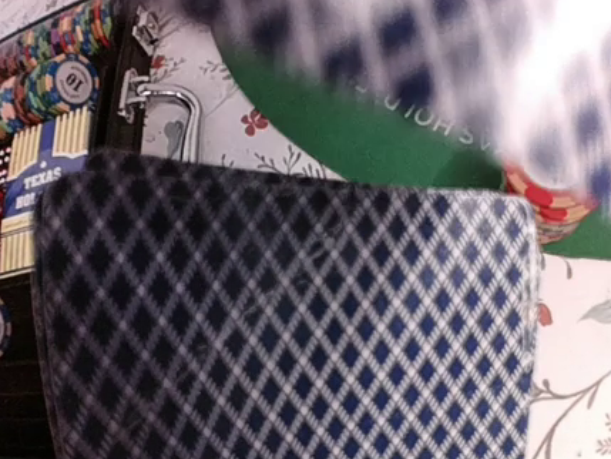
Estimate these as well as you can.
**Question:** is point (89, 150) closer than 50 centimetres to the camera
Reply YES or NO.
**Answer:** YES

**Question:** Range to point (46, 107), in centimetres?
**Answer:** About 26.4 centimetres

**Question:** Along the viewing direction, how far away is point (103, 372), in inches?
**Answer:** About 1.8 inches

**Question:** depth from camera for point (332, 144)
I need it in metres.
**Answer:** About 0.239 metres

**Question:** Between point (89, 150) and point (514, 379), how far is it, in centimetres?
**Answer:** About 24.5 centimetres

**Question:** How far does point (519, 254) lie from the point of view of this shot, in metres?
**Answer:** About 0.062 metres

